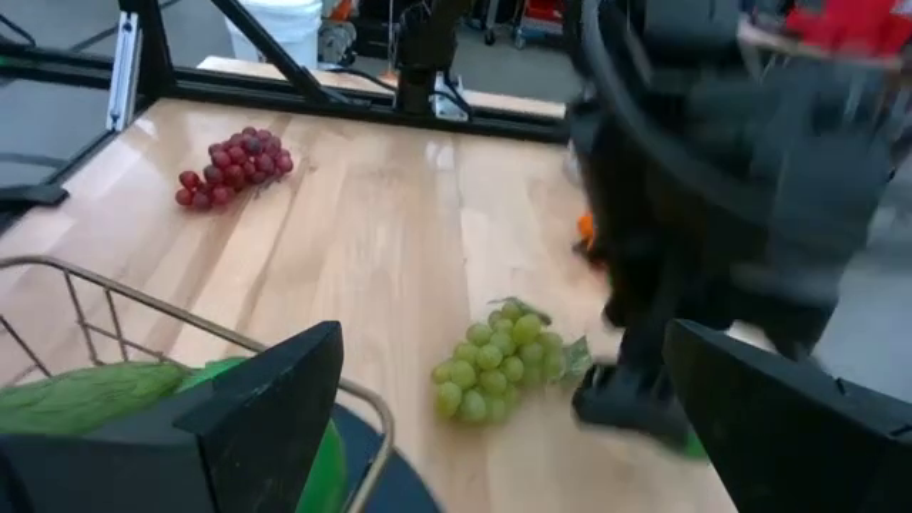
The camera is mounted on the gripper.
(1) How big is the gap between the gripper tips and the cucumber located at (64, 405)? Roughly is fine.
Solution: About 20 cm.
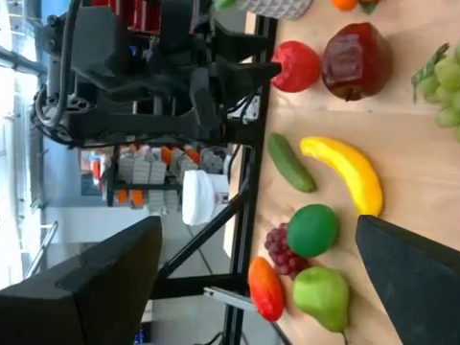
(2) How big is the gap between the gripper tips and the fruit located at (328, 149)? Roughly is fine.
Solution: About 34 cm.
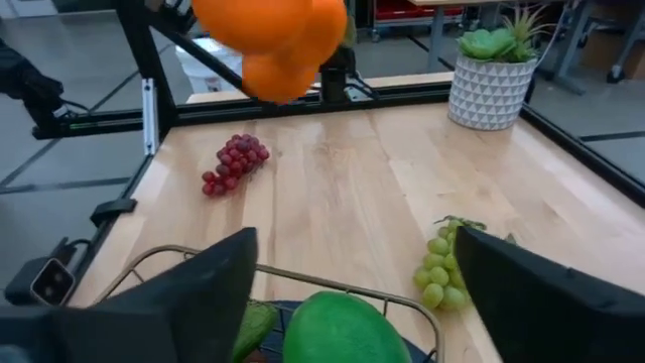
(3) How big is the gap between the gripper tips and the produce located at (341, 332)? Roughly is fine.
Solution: About 9 cm.
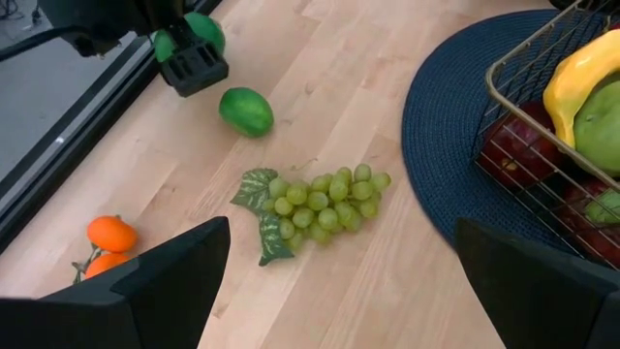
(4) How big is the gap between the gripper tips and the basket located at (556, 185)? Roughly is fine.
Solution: About 26 cm.
